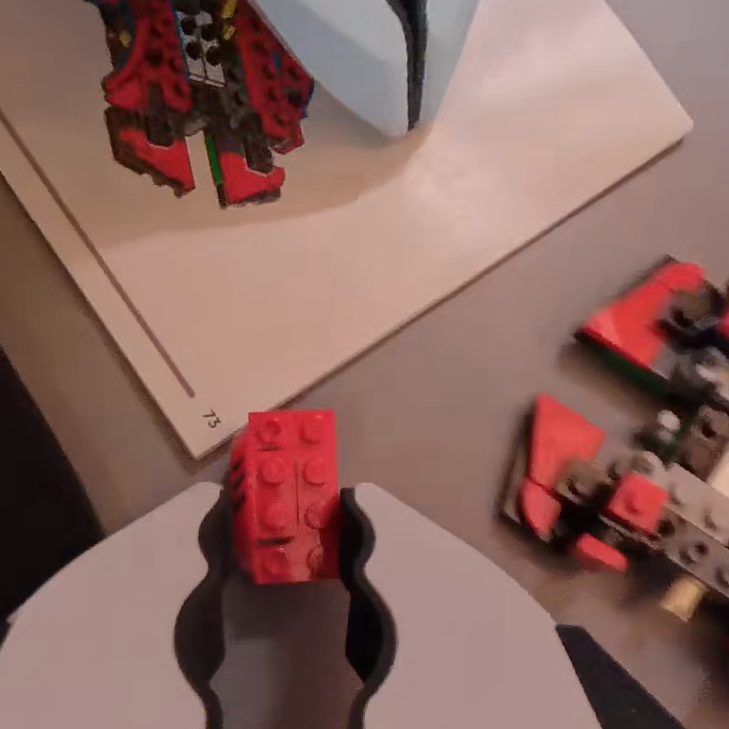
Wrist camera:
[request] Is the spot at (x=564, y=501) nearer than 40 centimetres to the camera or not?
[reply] Yes
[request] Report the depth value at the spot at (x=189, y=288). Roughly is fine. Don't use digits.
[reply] Sixteen centimetres
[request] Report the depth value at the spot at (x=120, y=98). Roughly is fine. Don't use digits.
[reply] Seventeen centimetres
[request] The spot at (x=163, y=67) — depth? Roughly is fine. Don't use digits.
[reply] Eighteen centimetres
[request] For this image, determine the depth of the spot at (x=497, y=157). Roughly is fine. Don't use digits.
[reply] Eighteen centimetres
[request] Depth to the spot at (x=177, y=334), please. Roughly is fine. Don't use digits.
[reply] Sixteen centimetres
